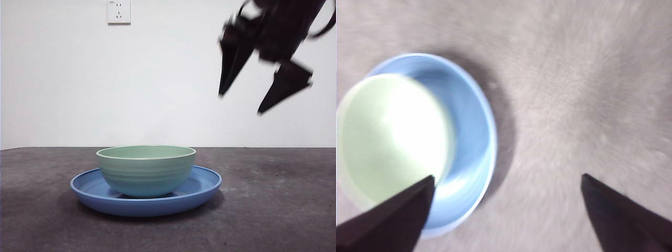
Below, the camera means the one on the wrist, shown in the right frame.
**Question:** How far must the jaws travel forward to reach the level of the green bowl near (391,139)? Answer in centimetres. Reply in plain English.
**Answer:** The green bowl near (391,139) lies ahead of the gripper tips, along the gripper axis, by 15.1 centimetres.

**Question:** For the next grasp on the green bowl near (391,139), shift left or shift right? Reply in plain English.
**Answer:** The side of the gripper that the green bowl near (391,139) is on is the left.

